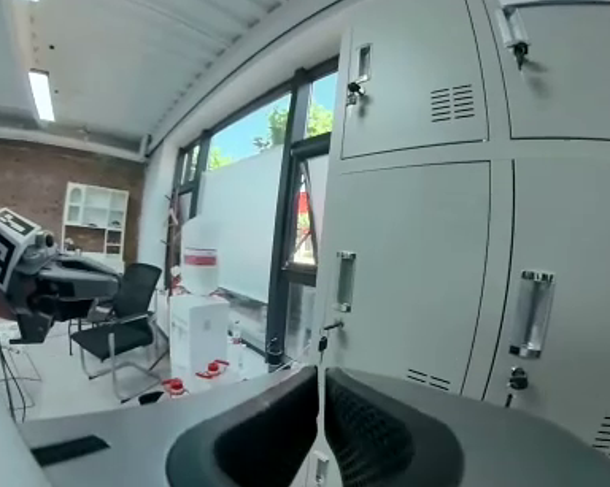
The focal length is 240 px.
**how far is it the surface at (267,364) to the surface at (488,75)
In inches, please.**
75.8 in

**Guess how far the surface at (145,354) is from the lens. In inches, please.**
87.2 in

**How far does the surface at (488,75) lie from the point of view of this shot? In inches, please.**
10.9 in

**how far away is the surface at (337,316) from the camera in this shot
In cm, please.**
44.5 cm

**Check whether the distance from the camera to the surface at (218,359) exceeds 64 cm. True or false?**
True

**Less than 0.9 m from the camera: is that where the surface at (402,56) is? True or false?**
True

